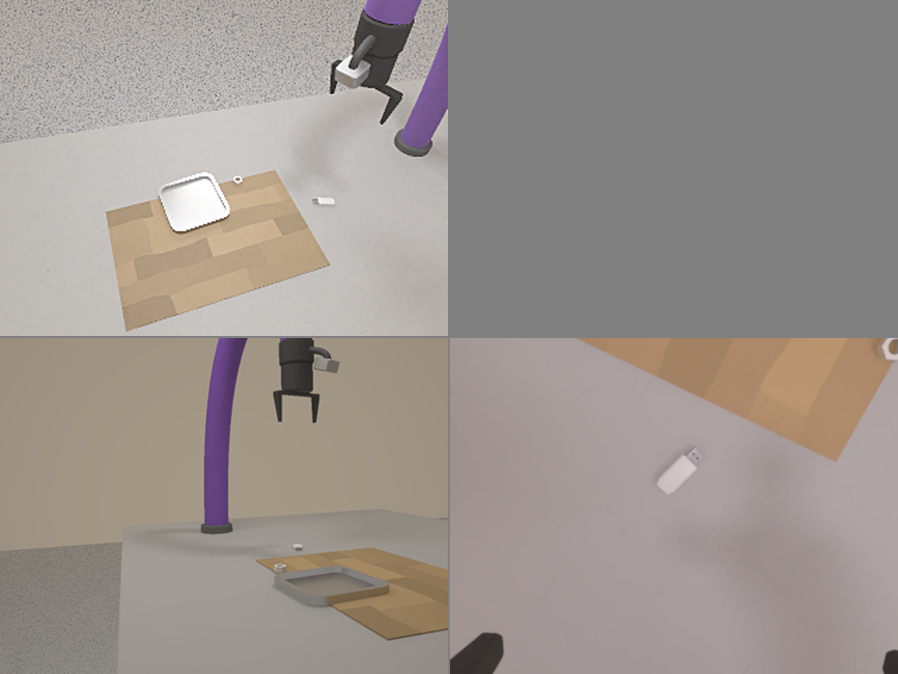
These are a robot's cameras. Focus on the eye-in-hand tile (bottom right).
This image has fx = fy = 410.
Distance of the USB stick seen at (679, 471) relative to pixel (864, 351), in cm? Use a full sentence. A string stretched from pixel (864, 351) to the USB stick seen at (679, 471) would measure 18.3 centimeters.
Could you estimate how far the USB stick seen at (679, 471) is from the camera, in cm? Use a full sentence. The distance from the camera to the USB stick seen at (679, 471) is 36.5 centimeters.
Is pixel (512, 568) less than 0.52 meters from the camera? Yes
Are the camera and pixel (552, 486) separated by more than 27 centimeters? Yes
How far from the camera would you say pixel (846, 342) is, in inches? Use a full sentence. Along the camera's viewing axis, pixel (846, 342) is 13.4 inches out.
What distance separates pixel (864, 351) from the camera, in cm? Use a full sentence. The camera sees pixel (864, 351) at a depth of 34.3 centimeters.
